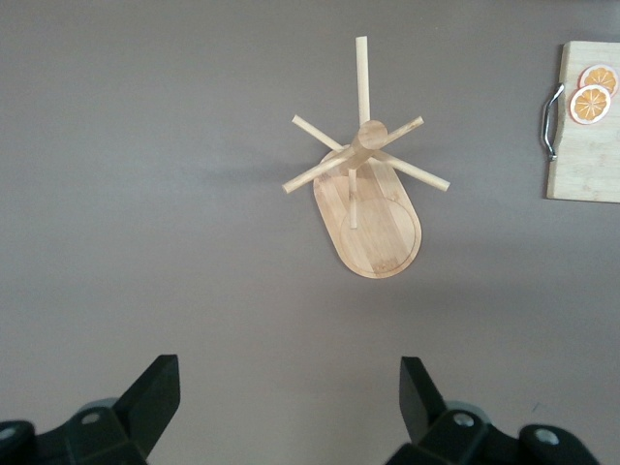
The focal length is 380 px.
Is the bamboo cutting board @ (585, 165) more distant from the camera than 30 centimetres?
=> yes
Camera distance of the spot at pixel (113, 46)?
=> 58.0 centimetres
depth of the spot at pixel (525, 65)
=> 58.1 centimetres
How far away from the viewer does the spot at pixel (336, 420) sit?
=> 63.2 centimetres
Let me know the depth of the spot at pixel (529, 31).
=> 57.7 centimetres
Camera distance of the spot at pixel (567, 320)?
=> 61.6 centimetres
